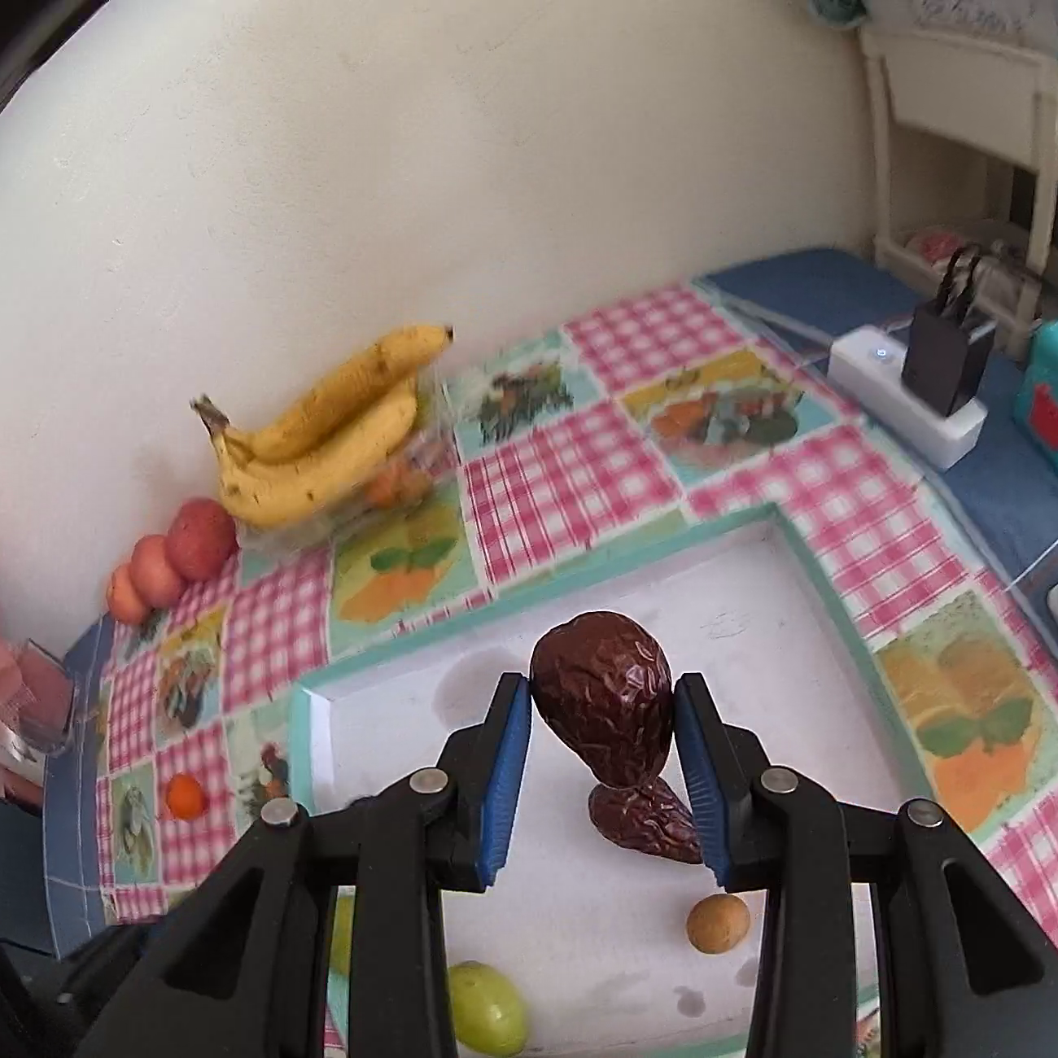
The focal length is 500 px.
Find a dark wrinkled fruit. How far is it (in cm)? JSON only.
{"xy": [601, 677], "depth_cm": 10.8}
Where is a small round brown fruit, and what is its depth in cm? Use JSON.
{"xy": [719, 920], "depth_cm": 14.7}
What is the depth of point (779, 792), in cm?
7.2
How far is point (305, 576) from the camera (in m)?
0.331
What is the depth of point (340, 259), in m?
0.310
